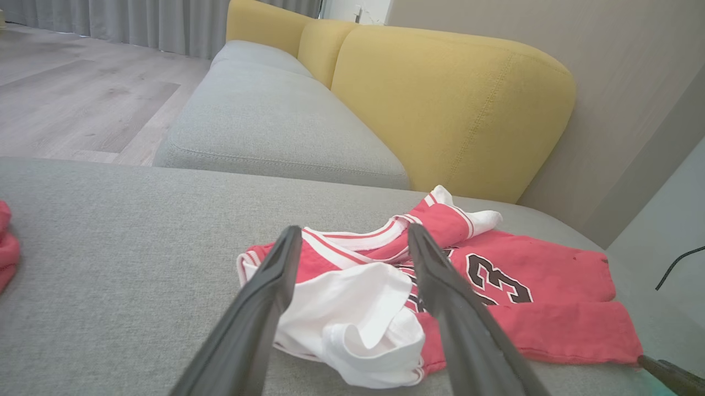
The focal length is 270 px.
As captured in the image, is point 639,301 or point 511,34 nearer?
point 639,301

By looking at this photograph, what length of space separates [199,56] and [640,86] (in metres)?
3.650

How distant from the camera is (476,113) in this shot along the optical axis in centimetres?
58.0

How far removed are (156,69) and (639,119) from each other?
286.6cm

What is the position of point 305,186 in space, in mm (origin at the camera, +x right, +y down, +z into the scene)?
(-69, -35, 395)

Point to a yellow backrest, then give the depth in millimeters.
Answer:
(440,105), 663 millimeters

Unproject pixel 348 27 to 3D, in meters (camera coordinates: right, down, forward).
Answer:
(-0.023, -0.984, 1.430)

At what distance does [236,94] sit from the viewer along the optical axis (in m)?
0.721

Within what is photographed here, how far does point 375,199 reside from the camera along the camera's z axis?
40.8 cm

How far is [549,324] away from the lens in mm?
248

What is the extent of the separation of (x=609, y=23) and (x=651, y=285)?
0.605 m

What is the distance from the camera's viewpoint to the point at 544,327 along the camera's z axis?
24.2 cm

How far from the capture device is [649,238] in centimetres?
69.1

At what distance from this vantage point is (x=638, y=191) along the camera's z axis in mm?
636

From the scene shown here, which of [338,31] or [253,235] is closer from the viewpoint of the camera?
[253,235]

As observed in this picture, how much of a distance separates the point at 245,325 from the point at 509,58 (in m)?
0.690

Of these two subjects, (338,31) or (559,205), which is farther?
(338,31)

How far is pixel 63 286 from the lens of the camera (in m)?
0.174
